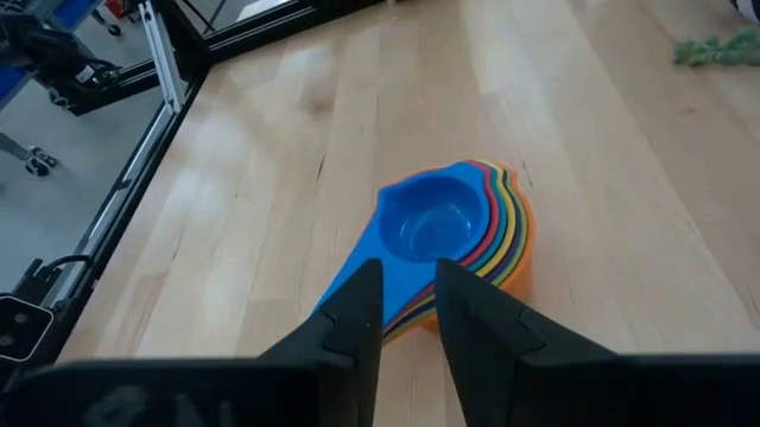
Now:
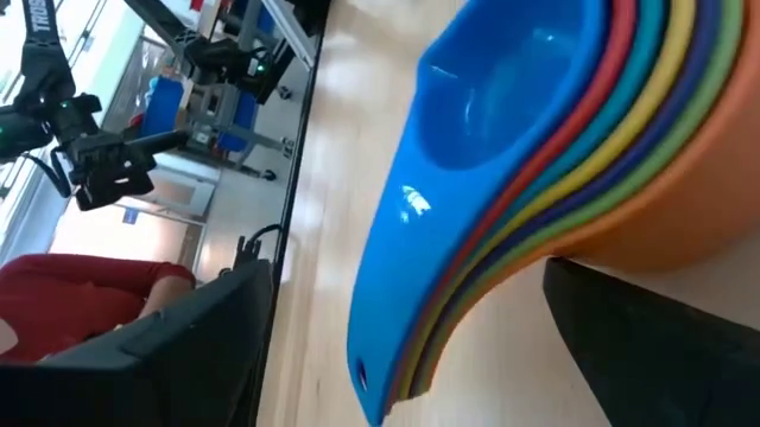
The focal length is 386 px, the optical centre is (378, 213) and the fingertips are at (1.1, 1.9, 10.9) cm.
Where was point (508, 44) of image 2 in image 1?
[431, 204]
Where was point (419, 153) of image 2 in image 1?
[383, 245]
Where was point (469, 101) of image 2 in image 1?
[404, 224]
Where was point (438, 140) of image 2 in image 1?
[389, 239]
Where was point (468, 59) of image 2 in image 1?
[409, 203]
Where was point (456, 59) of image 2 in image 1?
[403, 200]
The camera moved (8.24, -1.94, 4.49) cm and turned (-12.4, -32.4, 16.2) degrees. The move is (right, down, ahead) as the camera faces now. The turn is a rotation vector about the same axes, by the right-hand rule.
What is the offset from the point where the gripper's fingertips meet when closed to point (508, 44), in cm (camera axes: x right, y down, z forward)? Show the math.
Match in image 1: (431, 204)
Lens distortion: small
With the camera's turn undone = (431, 204) rotated by (12.4, 32.4, -16.2) degrees = (688, 43)
Parallax in x = 688 - 508 = 180 px
Pixels from centre = 688 - 378 = 310 px
Depth = (focal length * move right - pixels from centre * move ahead) / parallax = (386 * 8.24 - 310 * 4.49) / 180 = (3180.64 - 1391.9) / 180 = 1788.74 / 180 = 9.9 cm
Right of the camera = (x - centre x) * depth / focal length = (508 - 378) * 9.9 / 386 = 3.3 cm
Down from the camera = (y - centre y) * depth / focal length = (44 - 213) * 9.9 / 386 = -4.3 cm
From the fingertips = (right, down, depth) - fingertips = (3.3, -4.3, 9.9) - (1.1, 1.9, 10.9) = (2.2, -6.2, -1.0) cm
Between the fingers? no
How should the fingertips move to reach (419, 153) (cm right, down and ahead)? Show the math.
Match in image 1: (383, 245)
Lens distortion: small
With the camera's turn undone = (383, 245) rotated by (12.4, 32.4, -16.2) degrees = (626, 118)
Parallax in x = 626 - 419 = 207 px
Pixels from centre = 626 - 378 = 248 px
Depth = (focal length * move right - pixels from centre * move ahead) / parallax = (386 * 8.24 - 248 * 4.49) / 207 = (3180.64 - 1113.52) / 207 = 2067.12 / 207 = 10.0 cm
Right of the camera = (x - centre x) * depth / focal length = (419 - 378) * 10.0 / 386 = 1.1 cm
Down from the camera = (y - centre y) * depth / focal length = (153 - 213) * 10.0 / 386 = -1.6 cm
From the fingertips = (right, down, depth) - fingertips = (1.1, -1.6, 10.0) - (1.1, 1.9, 10.9) = (0.0, -3.5, -0.9) cm
Between the fingers? no
